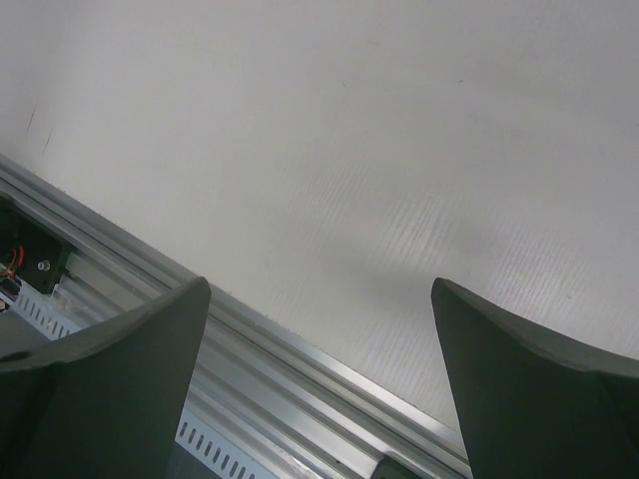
- The spot at pixel (537, 346) closer than the spot at pixel (614, 159)?
= Yes
- From where this photo was taken, how far away is the spot at pixel (142, 255) (cm)? Digits only.
= 42.1
- Give an estimate of the distance between the spot at pixel (537, 346) and the spot at pixel (141, 136). Answer in cm. Digits only.
= 44.4
- What's the camera's distance to the spot at pixel (141, 136) (cm)? Digits only.
= 42.5
- How much farther away does the spot at pixel (309, 73) sit than the spot at pixel (504, 327) (cm)? Digits only.
= 26.7
- In this picture, how far from the camera is the spot at pixel (363, 167) (cm)? Digits only.
= 34.2
- What's the distance between the spot at pixel (614, 159) and the spot at pixel (504, 327) (cm)? Digits only.
= 26.4
- distance from the spot at pixel (363, 167) to the spot at pixel (309, 73) (cm)? Digits only.
= 10.6
